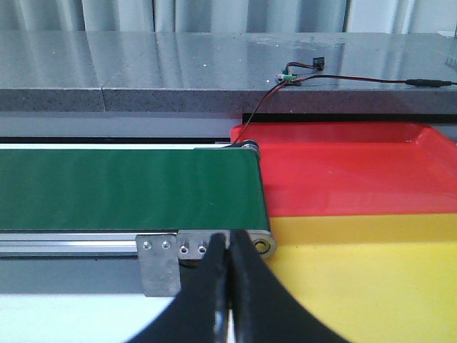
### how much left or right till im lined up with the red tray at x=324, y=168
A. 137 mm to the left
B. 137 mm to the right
B

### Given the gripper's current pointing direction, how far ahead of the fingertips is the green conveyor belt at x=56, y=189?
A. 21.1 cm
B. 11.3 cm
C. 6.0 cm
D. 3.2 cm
A

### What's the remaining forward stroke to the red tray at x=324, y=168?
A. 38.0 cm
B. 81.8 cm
A

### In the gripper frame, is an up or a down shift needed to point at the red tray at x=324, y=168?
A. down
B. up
A

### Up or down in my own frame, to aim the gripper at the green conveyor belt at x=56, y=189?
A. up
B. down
B

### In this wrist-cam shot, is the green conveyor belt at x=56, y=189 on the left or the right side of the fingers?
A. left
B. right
A

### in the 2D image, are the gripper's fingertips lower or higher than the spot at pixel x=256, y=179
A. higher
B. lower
B

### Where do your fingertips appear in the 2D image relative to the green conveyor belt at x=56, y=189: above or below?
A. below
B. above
A

